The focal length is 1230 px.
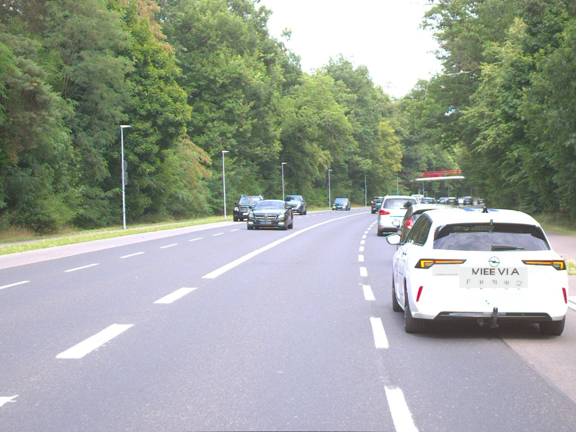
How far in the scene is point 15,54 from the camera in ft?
139

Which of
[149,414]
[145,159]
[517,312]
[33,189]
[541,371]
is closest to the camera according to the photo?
[149,414]

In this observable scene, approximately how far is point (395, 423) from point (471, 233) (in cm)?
456

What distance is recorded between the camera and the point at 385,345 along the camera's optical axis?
13.0 meters

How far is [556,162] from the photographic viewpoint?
5727cm

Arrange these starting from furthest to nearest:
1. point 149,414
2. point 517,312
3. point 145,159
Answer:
point 145,159
point 517,312
point 149,414

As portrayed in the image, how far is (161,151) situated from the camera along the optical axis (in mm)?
72084

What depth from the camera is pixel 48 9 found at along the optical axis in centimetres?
5108

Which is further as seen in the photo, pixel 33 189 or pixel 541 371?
pixel 33 189

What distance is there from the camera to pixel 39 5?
164ft

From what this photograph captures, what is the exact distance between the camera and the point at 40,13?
5099 centimetres

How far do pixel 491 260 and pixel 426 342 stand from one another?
1285 millimetres

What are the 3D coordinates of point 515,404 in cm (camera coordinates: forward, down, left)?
(941, 142, -173)

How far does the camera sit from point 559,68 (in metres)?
49.0

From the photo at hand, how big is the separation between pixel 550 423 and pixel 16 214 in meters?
46.5

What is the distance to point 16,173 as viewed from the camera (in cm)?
5137

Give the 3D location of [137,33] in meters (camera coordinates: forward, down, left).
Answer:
(65.35, -9.62, 7.97)

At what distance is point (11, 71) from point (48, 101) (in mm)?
7632

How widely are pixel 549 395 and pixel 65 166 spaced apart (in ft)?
171

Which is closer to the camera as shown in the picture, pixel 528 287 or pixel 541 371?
pixel 541 371

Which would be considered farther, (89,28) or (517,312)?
(89,28)

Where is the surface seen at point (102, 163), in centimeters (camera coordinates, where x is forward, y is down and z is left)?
(7244, -304, 1092)

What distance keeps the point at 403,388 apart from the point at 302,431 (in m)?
1.97
